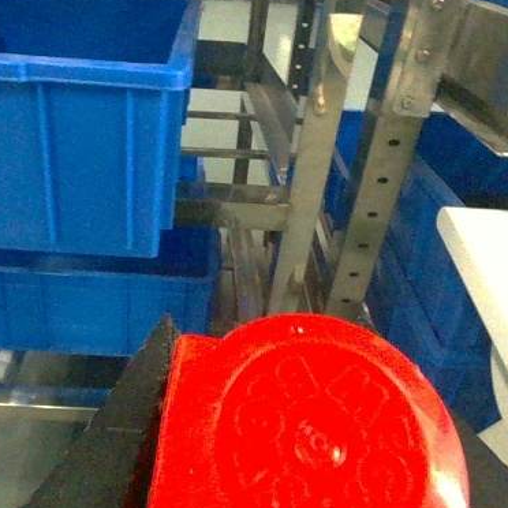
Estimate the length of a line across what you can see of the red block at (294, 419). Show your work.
Physical size: about 3.6 cm
Endpoints: (163, 419), (451, 419)
Size in the image = 451 - 163 = 288 px
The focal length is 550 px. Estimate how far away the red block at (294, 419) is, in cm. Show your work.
Distance = focal length * physical size / size in the image = 550 * 3.6 / 288 = 6.9 cm
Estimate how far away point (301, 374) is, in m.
0.067
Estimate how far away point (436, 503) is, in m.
0.062
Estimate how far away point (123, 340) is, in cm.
92.5
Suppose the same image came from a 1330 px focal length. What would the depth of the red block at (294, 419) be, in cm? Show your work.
Distance = focal length * physical size / size in the image = 1330 * 3.6 / 288 = 16.6 cm
